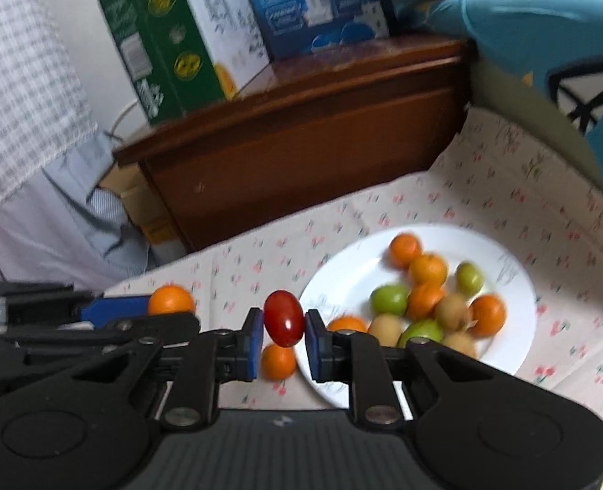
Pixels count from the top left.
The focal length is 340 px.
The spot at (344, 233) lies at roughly 383 mm from the camera.
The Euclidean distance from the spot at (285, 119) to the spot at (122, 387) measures 376 mm.
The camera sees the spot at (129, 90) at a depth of 712 mm.
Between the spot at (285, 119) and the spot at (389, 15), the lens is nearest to the spot at (285, 119).
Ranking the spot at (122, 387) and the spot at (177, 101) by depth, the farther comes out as the spot at (177, 101).
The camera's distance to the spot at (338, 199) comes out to 430 mm.
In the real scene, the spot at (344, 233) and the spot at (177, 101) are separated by 252 mm, point to point.
